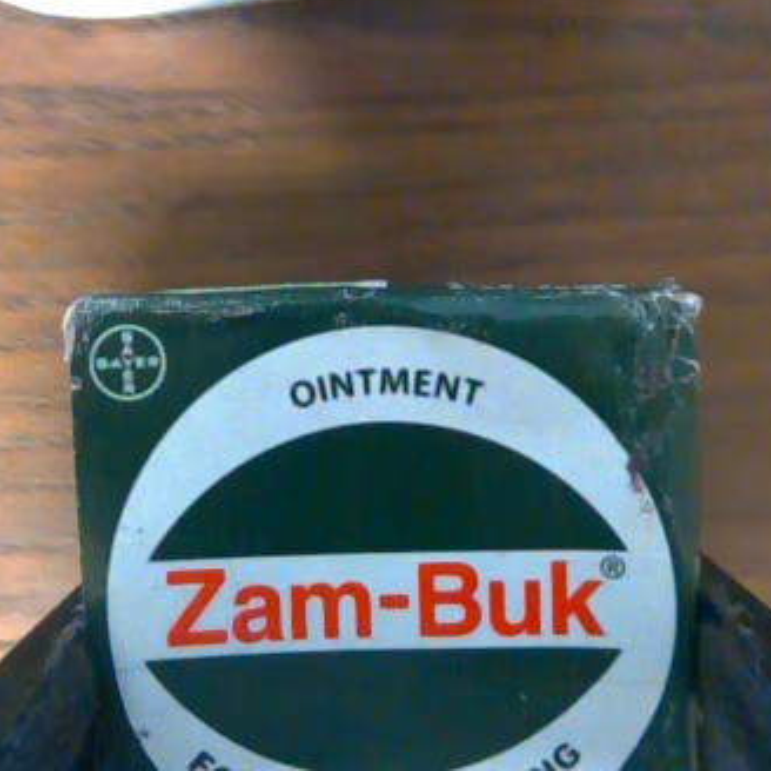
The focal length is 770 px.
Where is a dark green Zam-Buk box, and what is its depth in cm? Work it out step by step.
Position in the image: (386, 464)
Edges: (81, 527), (696, 527)
Span in the image = 696 − 81 = 615 px
Physical span ≈ 5.8 cm
Distance from the camera = focal length × physical span ÷ span in the image = 770 × 5.8 ÷ 615 = 7.3 cm
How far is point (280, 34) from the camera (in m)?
0.101
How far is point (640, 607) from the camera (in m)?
0.071
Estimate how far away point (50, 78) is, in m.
0.101
